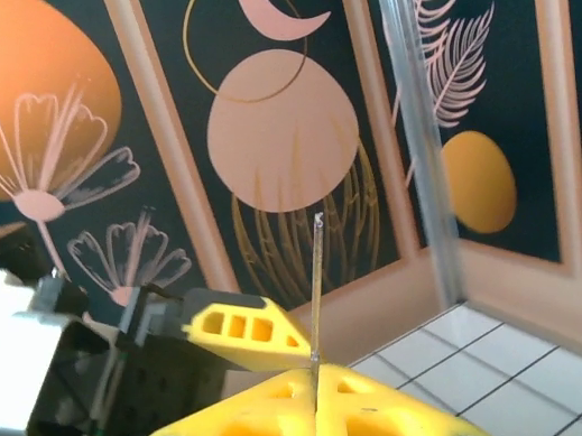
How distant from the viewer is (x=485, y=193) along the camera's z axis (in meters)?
0.727

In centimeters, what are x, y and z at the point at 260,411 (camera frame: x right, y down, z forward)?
(-0.5, 3.1, 7.1)

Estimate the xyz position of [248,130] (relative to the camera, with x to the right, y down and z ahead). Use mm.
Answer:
(-65, -134, 687)

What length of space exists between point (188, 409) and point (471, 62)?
633mm

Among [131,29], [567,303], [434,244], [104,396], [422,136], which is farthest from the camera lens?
[434,244]

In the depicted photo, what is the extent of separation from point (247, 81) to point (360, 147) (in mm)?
224

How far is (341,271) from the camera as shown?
785 mm

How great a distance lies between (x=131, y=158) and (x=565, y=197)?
60.3 centimetres

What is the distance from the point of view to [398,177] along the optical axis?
0.802m

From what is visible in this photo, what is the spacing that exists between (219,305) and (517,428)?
0.494 metres

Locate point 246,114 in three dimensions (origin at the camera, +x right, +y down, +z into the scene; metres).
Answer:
(-0.068, -0.157, 0.681)

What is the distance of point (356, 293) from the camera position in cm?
80.2

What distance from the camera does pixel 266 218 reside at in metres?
0.718

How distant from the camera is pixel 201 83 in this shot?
64.8cm

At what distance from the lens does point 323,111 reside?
72.9cm

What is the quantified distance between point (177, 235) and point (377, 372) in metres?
0.382

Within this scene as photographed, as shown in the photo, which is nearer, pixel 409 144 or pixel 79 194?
pixel 79 194

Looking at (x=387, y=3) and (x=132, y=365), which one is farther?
(x=387, y=3)

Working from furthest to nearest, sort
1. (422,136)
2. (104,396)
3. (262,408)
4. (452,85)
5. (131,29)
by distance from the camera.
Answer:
(422,136) → (452,85) → (131,29) → (104,396) → (262,408)

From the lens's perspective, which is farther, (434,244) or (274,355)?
(434,244)

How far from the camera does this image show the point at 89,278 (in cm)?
62.8

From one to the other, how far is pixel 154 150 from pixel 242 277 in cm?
23.7

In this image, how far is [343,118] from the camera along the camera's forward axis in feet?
2.445
